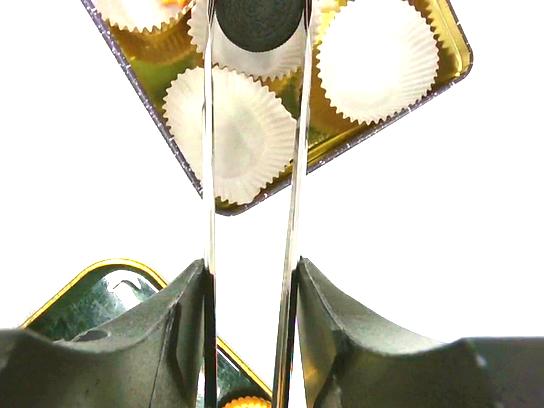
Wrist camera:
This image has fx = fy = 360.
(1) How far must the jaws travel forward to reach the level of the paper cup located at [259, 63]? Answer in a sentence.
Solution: Ignoring sideways offset, the paper cup located at [259, 63] is ahead of the fingertips along the approach axis by 11.5 cm.
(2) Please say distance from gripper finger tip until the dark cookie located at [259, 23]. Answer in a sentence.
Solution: The distance from the fingertips to the dark cookie located at [259, 23] is 12.5 cm.
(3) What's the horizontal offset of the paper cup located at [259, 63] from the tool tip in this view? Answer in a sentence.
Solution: The side-to-side move that centers the gripper on the paper cup located at [259, 63] is 0.4 cm to the right.
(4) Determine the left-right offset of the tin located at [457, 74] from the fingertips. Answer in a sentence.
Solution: The side-to-side move that centers the gripper on the tin located at [457, 74] is 11.7 cm to the right.
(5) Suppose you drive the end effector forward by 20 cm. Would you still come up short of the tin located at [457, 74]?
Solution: No
